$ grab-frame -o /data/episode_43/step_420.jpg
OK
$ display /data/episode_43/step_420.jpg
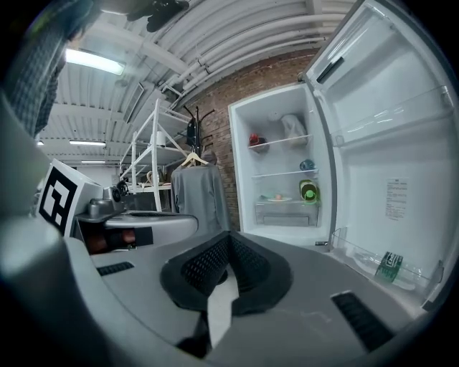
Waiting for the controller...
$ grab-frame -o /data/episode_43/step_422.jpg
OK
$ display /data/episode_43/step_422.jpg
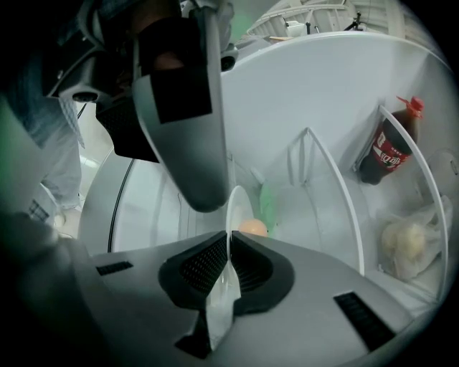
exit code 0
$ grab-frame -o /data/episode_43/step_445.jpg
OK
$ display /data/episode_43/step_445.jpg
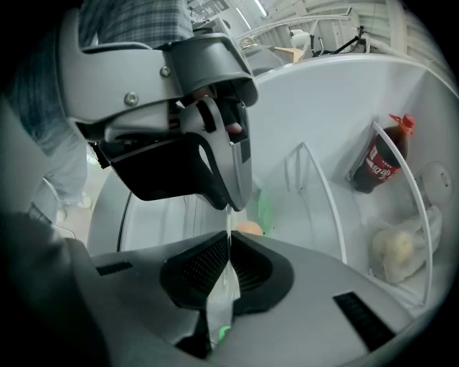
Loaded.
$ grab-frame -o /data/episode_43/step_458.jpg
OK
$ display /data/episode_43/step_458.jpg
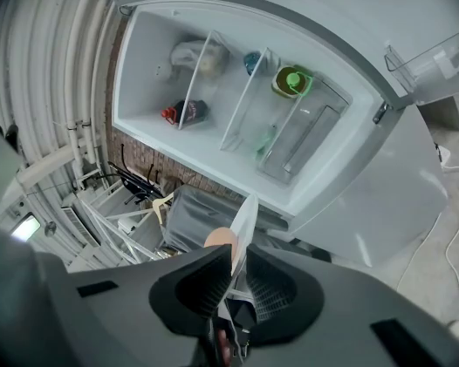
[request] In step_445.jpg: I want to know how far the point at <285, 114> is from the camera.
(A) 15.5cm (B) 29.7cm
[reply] (A) 15.5cm
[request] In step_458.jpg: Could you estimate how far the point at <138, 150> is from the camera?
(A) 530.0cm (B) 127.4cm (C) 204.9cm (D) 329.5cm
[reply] (B) 127.4cm
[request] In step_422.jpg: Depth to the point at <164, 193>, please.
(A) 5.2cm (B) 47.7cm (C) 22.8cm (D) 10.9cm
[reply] (C) 22.8cm
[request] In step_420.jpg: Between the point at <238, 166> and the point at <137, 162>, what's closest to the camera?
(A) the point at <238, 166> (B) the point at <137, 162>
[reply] (A) the point at <238, 166>
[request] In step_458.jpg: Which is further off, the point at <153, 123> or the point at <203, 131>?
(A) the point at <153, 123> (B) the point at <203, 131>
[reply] (B) the point at <203, 131>
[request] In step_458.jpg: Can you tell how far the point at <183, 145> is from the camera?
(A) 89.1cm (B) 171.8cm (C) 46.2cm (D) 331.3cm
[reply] (C) 46.2cm
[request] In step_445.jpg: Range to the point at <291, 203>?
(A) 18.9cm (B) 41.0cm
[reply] (B) 41.0cm
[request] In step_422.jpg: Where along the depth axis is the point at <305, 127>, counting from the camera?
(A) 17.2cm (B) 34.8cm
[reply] (A) 17.2cm
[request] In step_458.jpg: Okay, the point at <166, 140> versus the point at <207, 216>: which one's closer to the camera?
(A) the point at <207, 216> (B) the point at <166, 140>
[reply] (B) the point at <166, 140>
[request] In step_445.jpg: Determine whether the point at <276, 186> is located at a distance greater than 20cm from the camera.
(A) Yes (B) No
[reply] (A) Yes
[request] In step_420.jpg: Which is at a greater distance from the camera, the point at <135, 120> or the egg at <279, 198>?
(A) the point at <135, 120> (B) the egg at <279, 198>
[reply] (A) the point at <135, 120>
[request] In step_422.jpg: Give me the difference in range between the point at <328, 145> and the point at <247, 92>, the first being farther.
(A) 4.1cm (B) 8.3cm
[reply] (B) 8.3cm
